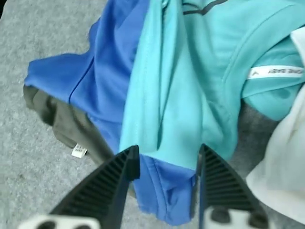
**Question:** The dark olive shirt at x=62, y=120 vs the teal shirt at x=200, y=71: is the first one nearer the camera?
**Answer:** no

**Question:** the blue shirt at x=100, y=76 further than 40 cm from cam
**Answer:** no

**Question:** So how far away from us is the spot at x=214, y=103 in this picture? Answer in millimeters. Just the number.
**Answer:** 177

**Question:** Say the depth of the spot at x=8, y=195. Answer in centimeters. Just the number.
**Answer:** 26.7

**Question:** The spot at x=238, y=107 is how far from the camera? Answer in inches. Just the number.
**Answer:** 7.3

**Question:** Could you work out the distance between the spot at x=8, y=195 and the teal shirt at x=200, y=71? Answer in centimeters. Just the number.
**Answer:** 27.3

